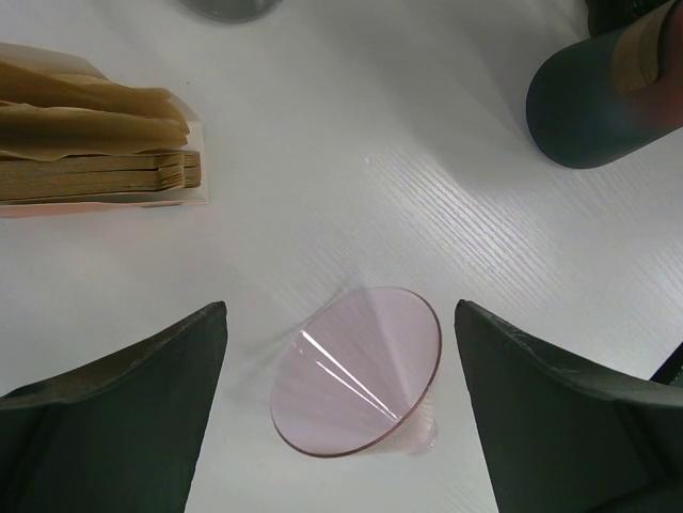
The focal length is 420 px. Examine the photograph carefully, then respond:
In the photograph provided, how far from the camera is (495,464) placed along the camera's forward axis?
4.35 inches

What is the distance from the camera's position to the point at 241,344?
0.289 metres

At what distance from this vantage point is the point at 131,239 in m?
0.275

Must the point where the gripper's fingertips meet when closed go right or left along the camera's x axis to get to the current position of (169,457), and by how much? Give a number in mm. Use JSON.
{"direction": "left", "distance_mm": 41}

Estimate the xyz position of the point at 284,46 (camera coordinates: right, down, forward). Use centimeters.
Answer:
(-4.1, -14.5, 28.1)

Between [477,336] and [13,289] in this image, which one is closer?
[477,336]

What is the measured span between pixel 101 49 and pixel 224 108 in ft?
0.275

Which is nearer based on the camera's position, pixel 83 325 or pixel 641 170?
pixel 83 325

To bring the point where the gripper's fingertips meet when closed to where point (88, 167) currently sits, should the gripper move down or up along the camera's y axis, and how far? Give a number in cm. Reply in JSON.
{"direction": "up", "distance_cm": 6.1}

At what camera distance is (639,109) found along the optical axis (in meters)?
0.242

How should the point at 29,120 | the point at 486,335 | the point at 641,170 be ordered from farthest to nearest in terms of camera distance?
the point at 641,170 > the point at 29,120 > the point at 486,335

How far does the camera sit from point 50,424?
6.0 centimetres

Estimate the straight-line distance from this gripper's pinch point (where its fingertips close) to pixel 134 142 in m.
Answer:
0.148

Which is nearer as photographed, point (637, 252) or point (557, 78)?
point (557, 78)

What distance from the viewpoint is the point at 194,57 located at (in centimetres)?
27.4

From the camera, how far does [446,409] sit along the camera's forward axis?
314 millimetres

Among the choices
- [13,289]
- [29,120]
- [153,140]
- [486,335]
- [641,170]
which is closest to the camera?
[486,335]

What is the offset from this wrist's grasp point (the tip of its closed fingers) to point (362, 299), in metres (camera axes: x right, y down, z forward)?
(0.014, 0.011, 0.150)

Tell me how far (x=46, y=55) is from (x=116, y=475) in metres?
0.186

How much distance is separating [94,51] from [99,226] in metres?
0.111

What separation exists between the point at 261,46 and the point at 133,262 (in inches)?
6.62

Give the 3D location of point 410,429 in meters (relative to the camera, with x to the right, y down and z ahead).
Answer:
(0.049, 0.126, 0.311)

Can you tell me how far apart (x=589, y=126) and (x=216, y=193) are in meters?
0.252

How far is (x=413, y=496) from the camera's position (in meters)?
0.315

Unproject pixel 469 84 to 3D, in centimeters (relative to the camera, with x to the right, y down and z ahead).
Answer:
(9.0, -12.7, 30.2)

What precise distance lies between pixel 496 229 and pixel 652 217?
134 millimetres

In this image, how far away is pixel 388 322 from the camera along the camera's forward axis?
0.303m
